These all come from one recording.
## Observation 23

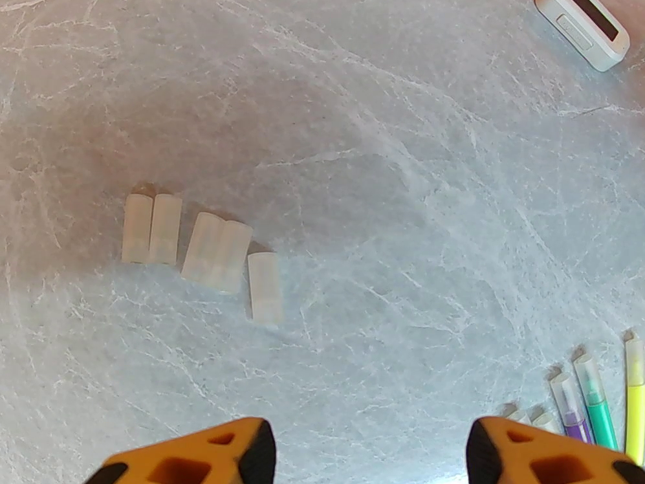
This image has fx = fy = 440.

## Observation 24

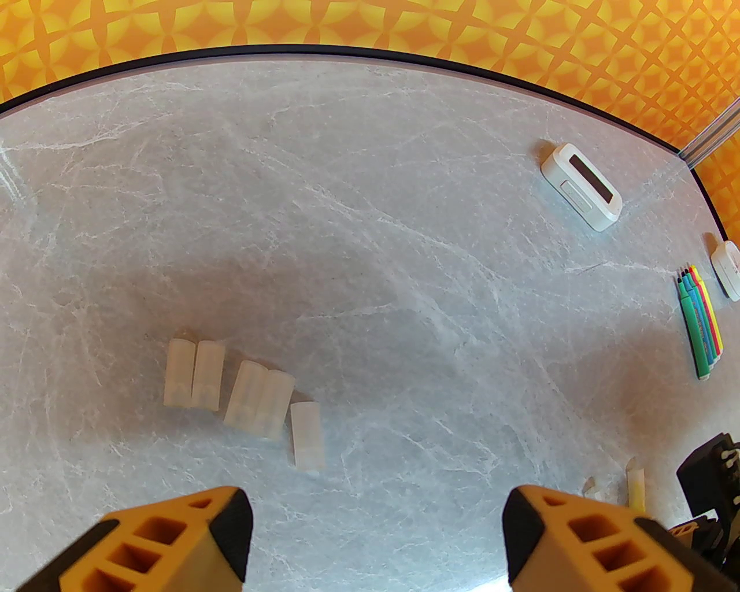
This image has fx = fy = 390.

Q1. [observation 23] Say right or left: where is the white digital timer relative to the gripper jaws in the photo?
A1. right

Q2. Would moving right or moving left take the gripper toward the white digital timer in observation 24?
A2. right

